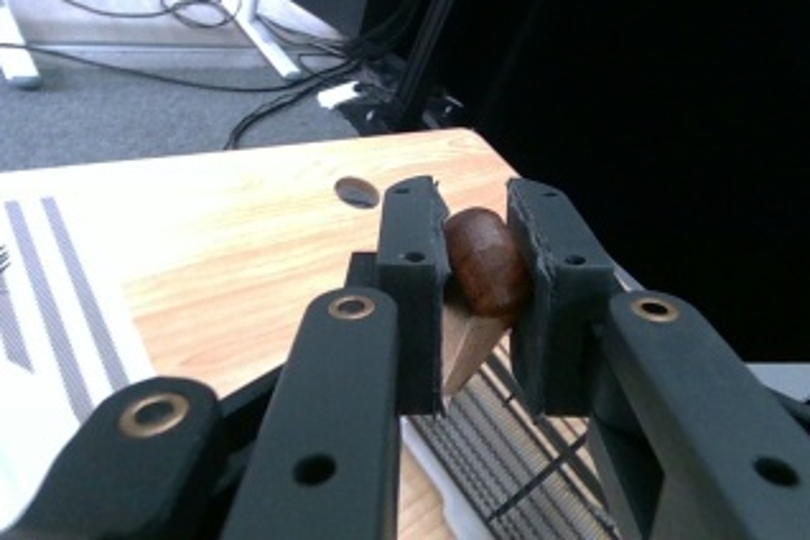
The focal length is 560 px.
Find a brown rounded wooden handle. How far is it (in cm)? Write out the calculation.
Location: (490, 266)
Endpoints: (456, 278), (519, 250)
Size in the image = sqrt((519 - 456)**2 + (278 - 250)**2) = 69 px
Physical size ~ 1.2 cm
Distance = focal length * physical size / size in the image = 560 * 1.2 / 69 = 9.7 cm
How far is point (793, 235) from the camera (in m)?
1.188
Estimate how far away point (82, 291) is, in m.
0.387
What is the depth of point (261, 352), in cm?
40.8
